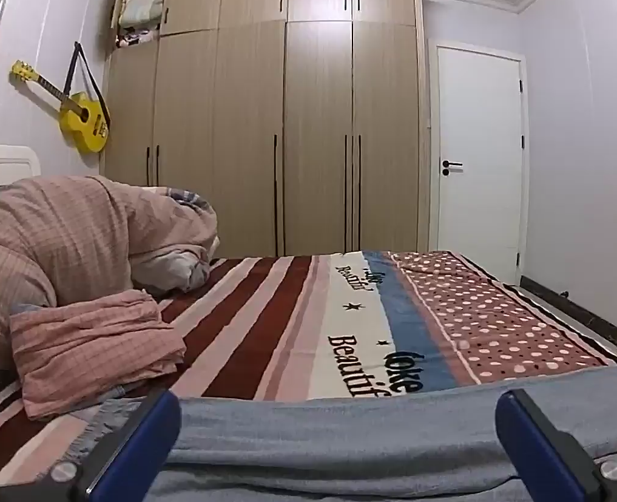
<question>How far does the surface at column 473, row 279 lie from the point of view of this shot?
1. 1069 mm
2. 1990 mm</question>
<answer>1</answer>
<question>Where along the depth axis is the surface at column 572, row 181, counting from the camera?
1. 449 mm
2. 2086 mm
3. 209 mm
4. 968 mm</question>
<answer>2</answer>
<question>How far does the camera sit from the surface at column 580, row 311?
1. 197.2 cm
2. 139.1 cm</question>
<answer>1</answer>
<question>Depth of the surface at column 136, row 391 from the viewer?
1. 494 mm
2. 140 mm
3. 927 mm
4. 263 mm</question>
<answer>1</answer>
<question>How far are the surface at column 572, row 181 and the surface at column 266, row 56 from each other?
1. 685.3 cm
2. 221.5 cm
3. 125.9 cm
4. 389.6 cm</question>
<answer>2</answer>
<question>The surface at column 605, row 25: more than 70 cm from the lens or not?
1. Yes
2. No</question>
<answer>1</answer>
